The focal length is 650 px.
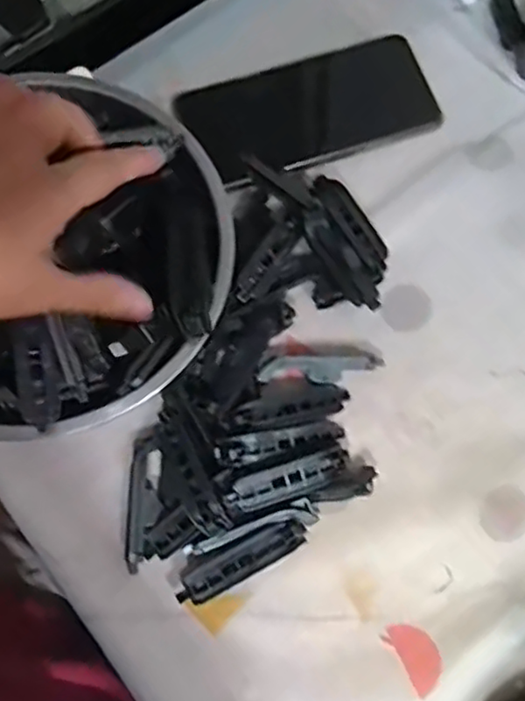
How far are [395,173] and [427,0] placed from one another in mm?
137

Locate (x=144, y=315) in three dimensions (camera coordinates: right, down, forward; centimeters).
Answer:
(-5.8, -1.7, 33.1)

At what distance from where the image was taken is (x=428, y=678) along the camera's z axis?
0.333 meters

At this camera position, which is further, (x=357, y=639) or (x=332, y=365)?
(x=332, y=365)

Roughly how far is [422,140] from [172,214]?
189mm

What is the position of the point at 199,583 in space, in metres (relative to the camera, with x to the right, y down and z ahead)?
(-0.034, 0.126, 0.348)

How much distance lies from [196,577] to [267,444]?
81 mm

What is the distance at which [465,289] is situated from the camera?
411 mm

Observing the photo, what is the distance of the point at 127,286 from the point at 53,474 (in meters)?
0.131

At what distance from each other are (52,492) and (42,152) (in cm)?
18.6

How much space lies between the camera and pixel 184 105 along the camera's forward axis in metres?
0.447

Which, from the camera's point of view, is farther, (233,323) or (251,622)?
(233,323)

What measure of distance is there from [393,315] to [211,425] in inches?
5.37

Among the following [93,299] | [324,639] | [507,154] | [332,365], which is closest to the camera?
[93,299]

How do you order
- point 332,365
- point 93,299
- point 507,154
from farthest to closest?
1. point 507,154
2. point 332,365
3. point 93,299

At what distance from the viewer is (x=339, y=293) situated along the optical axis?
0.395 meters

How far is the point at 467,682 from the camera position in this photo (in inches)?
13.10

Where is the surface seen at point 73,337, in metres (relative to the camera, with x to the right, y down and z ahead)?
(-0.095, -0.006, 0.340)

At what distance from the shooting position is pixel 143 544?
36.1 cm

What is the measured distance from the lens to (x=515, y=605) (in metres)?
0.344

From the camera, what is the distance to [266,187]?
0.431m

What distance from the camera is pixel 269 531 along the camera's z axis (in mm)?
359

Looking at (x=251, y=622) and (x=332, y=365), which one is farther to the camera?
(x=332, y=365)
